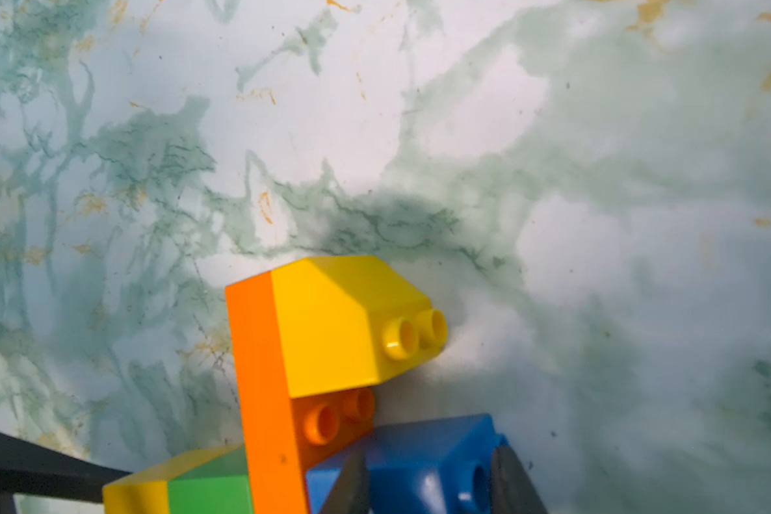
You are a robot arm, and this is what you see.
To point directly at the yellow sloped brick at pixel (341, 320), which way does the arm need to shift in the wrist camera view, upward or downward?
To face the yellow sloped brick at pixel (341, 320) head-on, the arm should shift in its camera frame up.
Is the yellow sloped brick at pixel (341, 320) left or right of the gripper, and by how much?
Measured sideways from the fingers, the position of the yellow sloped brick at pixel (341, 320) is 2 cm left.
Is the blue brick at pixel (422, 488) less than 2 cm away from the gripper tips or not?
yes
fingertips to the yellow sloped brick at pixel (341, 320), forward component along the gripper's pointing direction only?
The fingertips would draw even with the yellow sloped brick at pixel (341, 320) after a forward move of 2 cm.
